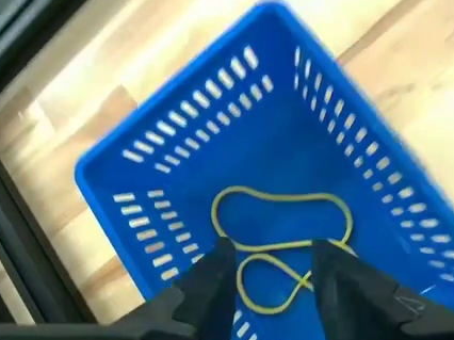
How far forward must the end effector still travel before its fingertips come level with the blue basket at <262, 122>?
Estimated 0.088 meters.
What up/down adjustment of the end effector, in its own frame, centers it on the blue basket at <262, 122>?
You'd move 0.028 meters up.
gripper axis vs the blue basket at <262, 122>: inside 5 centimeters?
yes
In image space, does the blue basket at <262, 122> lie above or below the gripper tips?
In the 2D image, the blue basket at <262, 122> is above the gripper tips.
